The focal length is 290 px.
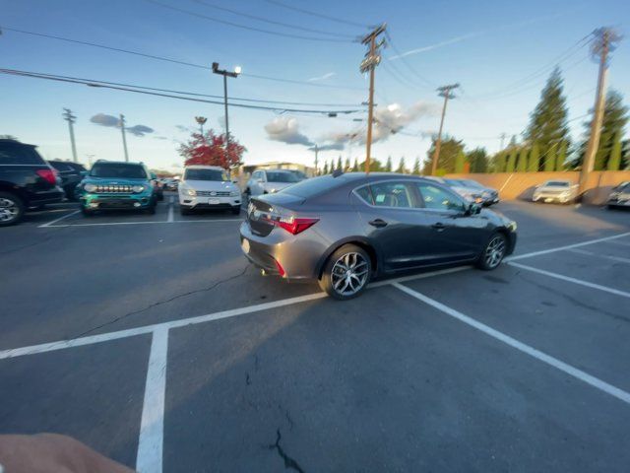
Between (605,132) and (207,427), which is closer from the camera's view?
(207,427)

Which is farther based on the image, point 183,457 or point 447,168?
point 447,168

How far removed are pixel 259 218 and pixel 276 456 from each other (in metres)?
2.65

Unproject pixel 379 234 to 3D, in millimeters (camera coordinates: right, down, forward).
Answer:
(848, -32, 3822)

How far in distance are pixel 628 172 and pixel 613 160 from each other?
6406mm

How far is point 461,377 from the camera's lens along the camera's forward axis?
8.06ft

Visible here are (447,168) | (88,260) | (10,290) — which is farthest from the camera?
(447,168)

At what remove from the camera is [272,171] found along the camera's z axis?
12641 millimetres

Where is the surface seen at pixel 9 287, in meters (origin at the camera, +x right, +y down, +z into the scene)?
(-4.15, 0.69, 3.95)

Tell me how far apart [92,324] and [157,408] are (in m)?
1.66

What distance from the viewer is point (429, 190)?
4.47 m

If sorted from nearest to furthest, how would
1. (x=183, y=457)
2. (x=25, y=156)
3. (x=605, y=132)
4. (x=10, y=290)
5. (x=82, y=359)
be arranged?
(x=183, y=457), (x=82, y=359), (x=10, y=290), (x=25, y=156), (x=605, y=132)

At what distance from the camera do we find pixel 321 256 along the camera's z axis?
3533 mm

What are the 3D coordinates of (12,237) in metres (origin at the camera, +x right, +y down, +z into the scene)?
(-6.74, 0.03, 6.47)

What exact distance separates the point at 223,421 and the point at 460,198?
442cm

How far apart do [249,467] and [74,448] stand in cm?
102

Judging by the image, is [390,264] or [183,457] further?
[390,264]

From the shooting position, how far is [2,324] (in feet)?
9.97

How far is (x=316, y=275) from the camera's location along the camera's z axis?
11.8 ft

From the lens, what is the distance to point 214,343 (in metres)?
2.82

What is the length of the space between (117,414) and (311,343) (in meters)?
1.60

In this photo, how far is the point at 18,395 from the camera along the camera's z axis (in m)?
2.13

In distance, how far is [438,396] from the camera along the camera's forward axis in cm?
225
